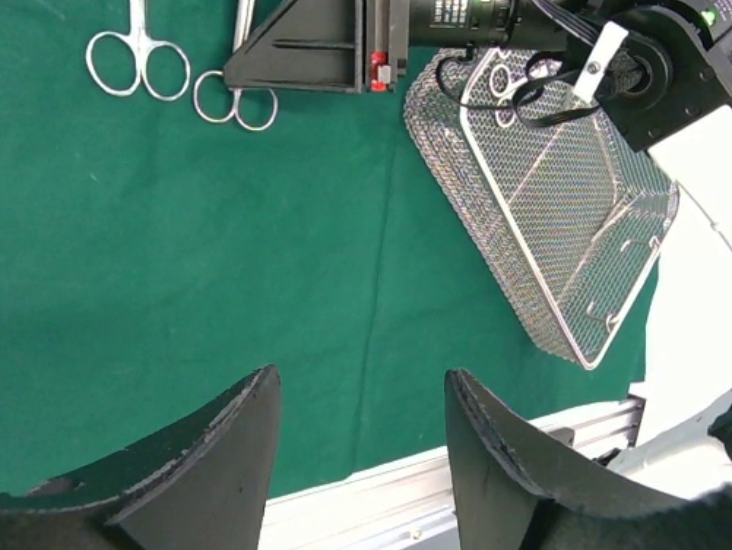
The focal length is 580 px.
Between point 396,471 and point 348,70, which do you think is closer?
point 348,70

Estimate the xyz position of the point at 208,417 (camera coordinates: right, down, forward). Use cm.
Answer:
(-2.9, 2.6, 10.5)

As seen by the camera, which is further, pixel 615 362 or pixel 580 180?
pixel 615 362

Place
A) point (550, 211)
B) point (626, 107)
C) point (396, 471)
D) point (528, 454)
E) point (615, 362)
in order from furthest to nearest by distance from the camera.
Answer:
point (615, 362) → point (550, 211) → point (396, 471) → point (626, 107) → point (528, 454)

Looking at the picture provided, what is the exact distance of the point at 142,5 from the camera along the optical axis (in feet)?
1.03

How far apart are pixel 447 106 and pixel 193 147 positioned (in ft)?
0.55

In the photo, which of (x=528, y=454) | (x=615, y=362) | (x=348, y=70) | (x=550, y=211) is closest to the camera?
(x=528, y=454)

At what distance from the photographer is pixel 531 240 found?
0.57 m

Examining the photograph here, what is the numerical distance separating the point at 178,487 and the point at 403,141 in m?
0.40

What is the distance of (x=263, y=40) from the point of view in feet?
1.06

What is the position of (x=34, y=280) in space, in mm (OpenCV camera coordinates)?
(-173, 3, 303)

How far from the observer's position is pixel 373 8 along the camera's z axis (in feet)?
0.98

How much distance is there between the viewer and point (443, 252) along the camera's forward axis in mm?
496

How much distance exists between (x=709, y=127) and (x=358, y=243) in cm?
24.0

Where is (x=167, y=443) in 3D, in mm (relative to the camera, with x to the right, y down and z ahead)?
(-32, 27, 92)

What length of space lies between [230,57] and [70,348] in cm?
19.1

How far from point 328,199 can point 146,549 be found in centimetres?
35.7

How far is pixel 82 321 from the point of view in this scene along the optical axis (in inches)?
12.63

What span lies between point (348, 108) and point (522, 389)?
371mm

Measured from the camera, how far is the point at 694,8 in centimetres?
26.5

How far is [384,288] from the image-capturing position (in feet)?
1.51

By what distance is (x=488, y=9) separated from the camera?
309mm

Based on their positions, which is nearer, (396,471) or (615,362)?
(396,471)
